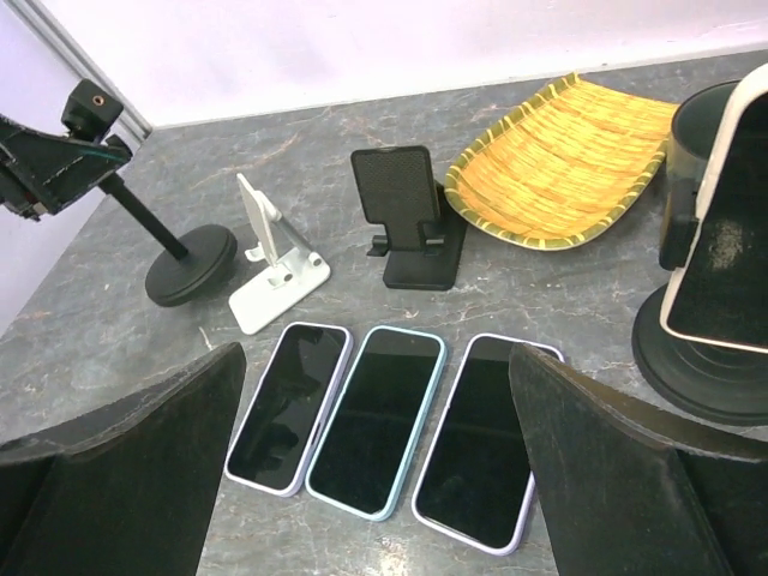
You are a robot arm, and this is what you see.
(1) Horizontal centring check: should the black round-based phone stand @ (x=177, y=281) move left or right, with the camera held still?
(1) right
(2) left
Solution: 1
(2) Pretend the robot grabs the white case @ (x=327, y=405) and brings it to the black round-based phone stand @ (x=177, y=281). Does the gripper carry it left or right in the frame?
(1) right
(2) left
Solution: 2
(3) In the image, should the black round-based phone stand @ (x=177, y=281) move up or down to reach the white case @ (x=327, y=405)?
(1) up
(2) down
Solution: 2
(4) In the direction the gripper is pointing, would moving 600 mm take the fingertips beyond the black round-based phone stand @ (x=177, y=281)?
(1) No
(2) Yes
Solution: 2
